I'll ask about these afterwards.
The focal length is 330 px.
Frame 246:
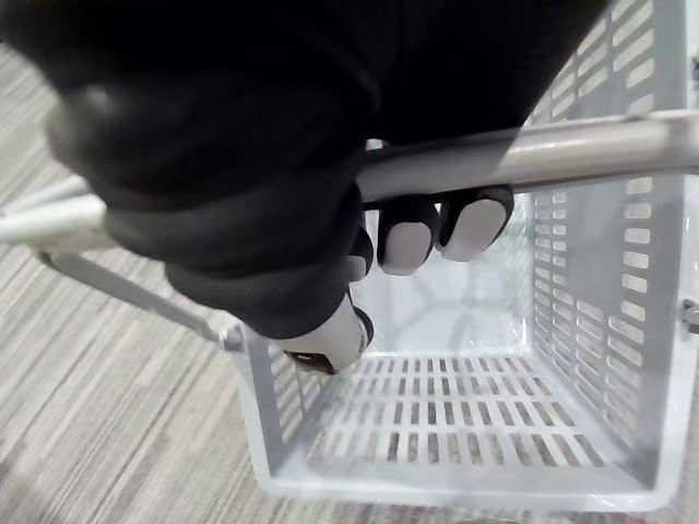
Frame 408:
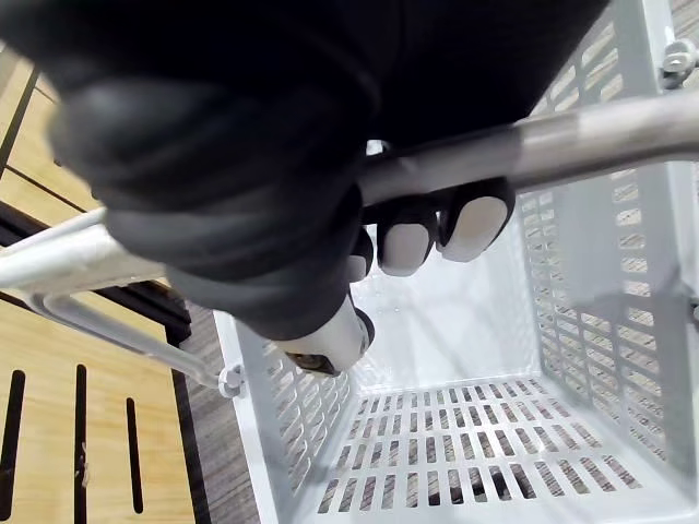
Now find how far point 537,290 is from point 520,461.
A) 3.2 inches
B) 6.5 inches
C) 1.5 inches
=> B
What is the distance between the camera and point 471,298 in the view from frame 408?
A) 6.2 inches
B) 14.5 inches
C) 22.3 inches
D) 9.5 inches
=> B
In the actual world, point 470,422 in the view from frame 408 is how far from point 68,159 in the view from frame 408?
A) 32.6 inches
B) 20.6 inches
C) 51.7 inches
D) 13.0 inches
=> D
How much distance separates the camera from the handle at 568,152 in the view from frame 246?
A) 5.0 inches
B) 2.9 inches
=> B
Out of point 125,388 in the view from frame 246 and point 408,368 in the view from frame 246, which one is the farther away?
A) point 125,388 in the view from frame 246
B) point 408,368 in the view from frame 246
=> A
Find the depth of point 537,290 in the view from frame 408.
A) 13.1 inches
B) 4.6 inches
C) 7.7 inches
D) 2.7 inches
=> A
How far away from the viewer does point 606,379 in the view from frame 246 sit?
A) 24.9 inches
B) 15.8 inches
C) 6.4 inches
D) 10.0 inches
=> D
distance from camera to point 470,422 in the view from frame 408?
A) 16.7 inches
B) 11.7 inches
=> B
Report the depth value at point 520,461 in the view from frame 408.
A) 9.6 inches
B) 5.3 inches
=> A
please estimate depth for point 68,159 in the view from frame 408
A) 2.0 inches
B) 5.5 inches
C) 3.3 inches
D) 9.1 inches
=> A
